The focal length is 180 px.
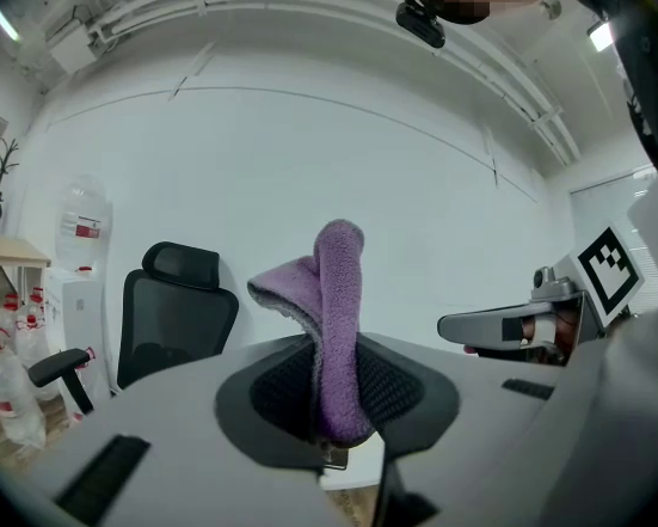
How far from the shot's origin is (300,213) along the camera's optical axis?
0.812 meters

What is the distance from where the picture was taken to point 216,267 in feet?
2.224

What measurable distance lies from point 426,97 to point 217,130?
153.0cm

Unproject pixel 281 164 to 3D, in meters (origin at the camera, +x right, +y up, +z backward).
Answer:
(-0.241, 0.492, -0.800)

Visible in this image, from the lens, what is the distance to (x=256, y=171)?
30.75 inches

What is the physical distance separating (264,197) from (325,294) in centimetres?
81.5

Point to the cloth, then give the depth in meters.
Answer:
[336,324], 0.100 meters

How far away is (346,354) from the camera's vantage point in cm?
9.4

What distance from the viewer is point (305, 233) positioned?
0.814 m

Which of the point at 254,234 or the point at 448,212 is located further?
the point at 448,212

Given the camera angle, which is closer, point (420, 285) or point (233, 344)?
point (233, 344)

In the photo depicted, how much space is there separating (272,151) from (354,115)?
0.546m

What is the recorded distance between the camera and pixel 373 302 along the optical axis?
0.858 m

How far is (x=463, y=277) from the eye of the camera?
95.0 centimetres

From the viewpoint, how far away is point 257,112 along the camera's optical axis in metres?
0.780

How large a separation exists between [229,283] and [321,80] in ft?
4.450

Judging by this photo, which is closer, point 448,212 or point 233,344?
point 233,344

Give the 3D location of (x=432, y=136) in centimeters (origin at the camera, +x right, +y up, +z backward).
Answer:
(71.6, 85.3, -95.0)
